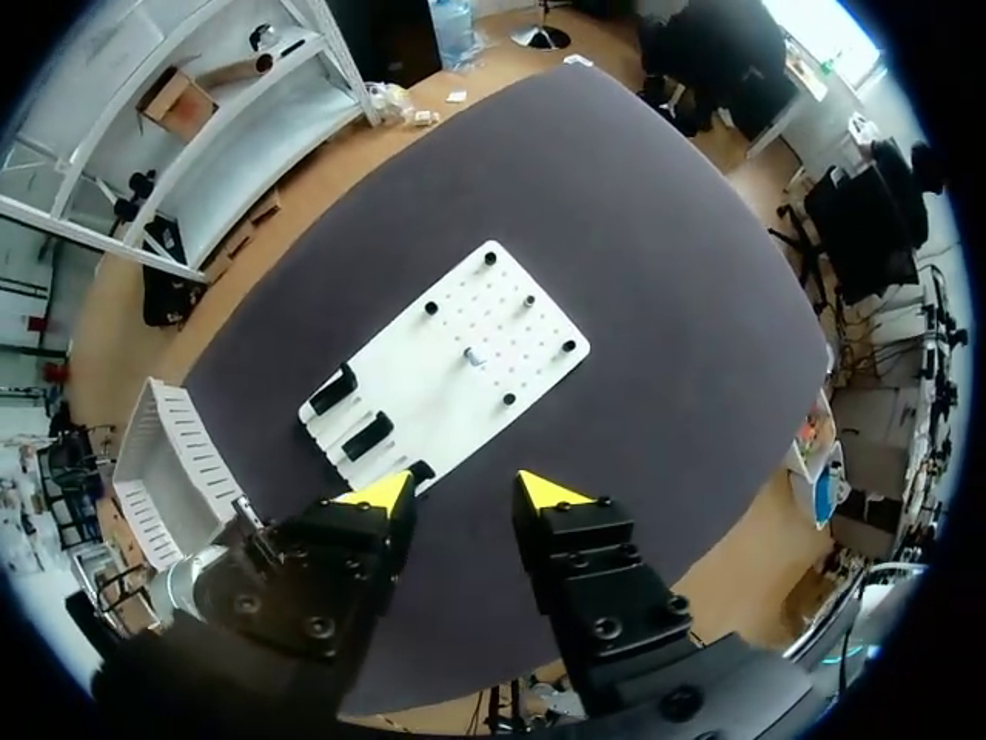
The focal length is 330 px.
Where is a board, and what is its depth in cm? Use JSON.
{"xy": [524, 315], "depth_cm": 33.0}
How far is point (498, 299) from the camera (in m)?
0.332
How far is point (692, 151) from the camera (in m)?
0.338
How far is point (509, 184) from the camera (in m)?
0.348
